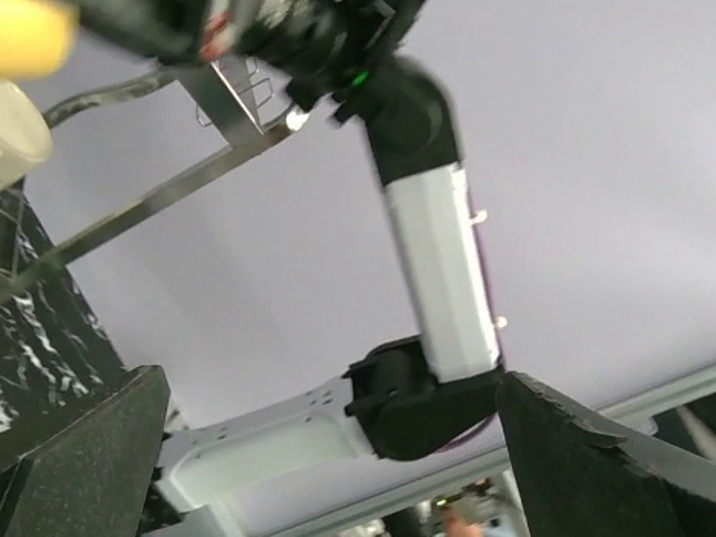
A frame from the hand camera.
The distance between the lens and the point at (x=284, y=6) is 32.0 cm.
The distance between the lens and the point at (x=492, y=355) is 46.8 cm.
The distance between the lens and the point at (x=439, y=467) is 87.5 cm.
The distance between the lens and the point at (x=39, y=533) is 8.3 cm.
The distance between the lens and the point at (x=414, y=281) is 43.6 cm.
